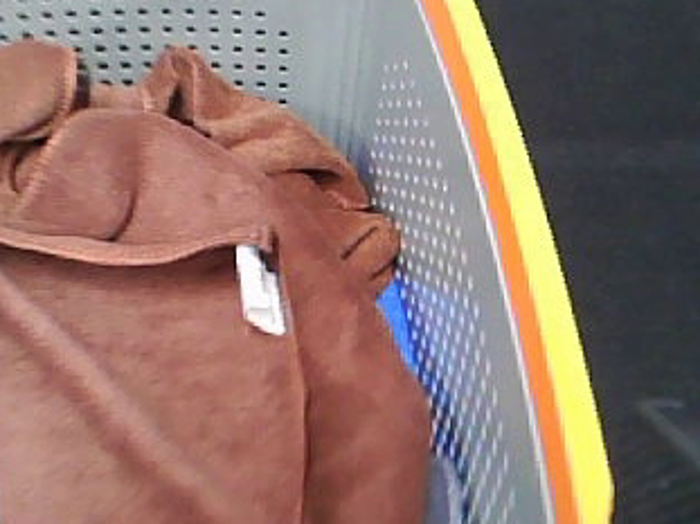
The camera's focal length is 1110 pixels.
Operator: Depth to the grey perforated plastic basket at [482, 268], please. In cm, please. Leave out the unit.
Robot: 34
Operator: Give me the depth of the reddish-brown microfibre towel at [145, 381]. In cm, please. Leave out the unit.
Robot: 39
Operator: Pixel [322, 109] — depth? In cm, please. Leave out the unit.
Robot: 51
